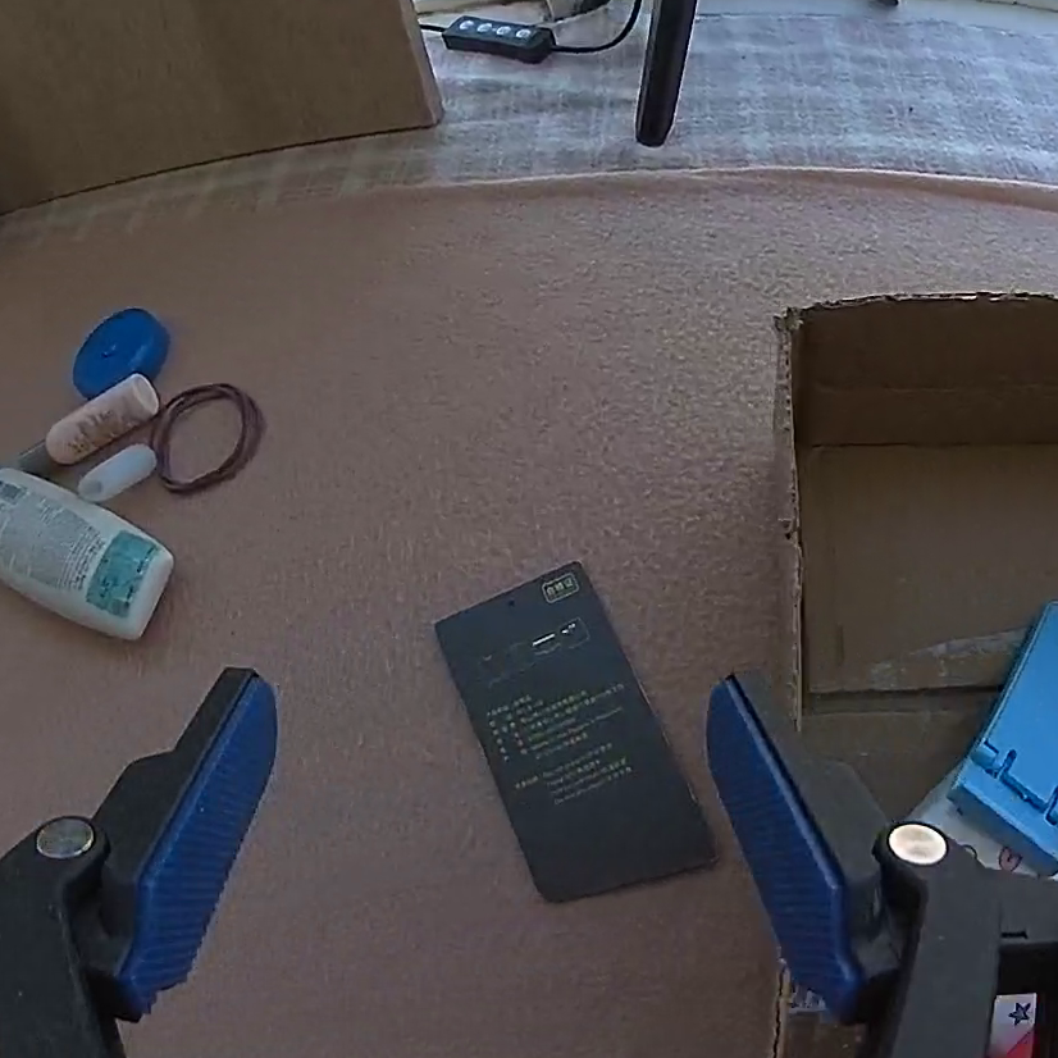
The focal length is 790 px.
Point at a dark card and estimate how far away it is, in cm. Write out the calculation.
Position in the image: (571, 733)
Endpoints: (494, 779), (652, 709)
Apparent span = √((652 - 494)² + (779 - 709)²) = 173 px
Actual span ≈ 5.0 cm
Distance = focal length × actual span / apparent span = 790 × 5.0 / 173 = 22.8 cm
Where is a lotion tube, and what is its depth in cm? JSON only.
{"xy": [56, 545], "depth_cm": 27.2}
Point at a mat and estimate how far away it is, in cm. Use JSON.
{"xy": [486, 308], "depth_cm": 30.3}
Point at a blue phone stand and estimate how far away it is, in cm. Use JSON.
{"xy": [1049, 730], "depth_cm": 15.3}
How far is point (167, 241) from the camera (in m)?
0.392
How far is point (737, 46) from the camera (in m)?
0.354
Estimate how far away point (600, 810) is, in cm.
20.5
